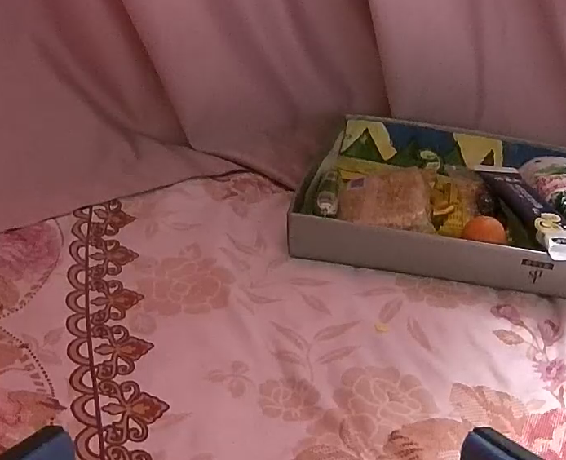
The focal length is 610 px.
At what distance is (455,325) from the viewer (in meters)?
0.387

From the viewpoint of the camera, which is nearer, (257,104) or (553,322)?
(553,322)

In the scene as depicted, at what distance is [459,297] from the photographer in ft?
1.361

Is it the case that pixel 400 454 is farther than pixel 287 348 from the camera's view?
No

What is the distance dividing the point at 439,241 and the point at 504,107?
0.990ft

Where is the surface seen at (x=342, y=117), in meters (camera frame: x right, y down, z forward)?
(0.065, -0.123, 0.655)

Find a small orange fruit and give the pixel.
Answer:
(487,230)

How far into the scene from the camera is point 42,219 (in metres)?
0.451

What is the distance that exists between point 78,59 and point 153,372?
1.163 ft

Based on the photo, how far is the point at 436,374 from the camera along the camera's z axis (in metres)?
0.348

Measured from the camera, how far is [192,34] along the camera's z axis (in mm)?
542

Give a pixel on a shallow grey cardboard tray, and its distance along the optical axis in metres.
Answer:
(436, 263), 0.428 metres

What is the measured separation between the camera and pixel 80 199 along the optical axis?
1.578 ft

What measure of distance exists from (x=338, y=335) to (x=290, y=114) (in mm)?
327

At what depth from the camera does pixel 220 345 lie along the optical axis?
0.357 meters

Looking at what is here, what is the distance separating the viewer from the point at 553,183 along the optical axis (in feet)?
1.630

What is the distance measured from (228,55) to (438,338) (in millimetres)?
346

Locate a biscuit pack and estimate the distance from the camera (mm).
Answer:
[383, 201], 471 mm

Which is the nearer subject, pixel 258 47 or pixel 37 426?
pixel 37 426

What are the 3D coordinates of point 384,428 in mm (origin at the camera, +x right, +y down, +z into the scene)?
(55, 105, 307)
